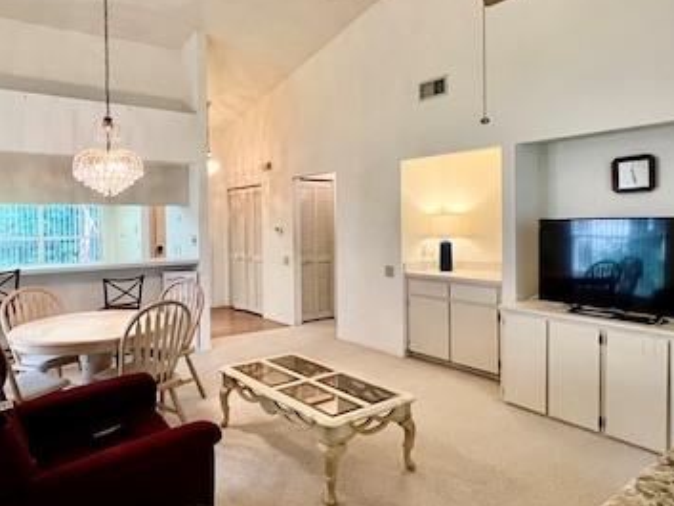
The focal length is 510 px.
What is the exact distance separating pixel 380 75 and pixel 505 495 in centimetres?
398

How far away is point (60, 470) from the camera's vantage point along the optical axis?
5.34ft

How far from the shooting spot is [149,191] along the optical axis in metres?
5.80

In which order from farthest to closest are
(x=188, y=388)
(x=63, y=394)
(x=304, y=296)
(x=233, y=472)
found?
(x=304, y=296) > (x=188, y=388) > (x=233, y=472) > (x=63, y=394)

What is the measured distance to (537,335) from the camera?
383 cm

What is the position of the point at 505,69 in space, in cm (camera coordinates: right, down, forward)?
(135, -150, 416)

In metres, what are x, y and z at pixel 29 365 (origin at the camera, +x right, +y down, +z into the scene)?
(-2.17, 0.78, 3.44)

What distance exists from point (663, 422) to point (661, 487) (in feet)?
4.85

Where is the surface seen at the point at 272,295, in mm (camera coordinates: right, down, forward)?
(-964, 585, 7243)

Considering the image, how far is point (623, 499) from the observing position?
1.93m

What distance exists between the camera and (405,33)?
4.90 m

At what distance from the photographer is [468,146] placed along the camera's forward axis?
4.48 m

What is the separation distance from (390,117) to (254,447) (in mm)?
3424

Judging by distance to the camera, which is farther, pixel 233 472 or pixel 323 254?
pixel 323 254

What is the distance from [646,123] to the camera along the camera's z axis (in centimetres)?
344

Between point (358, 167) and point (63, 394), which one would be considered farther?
point (358, 167)

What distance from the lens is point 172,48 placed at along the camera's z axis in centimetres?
579

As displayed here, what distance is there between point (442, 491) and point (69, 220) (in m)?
7.36

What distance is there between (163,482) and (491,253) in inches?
172

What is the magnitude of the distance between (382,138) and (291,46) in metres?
1.65

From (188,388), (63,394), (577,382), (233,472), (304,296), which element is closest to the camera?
(63,394)

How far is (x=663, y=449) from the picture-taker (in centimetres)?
326

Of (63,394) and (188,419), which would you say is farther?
(188,419)
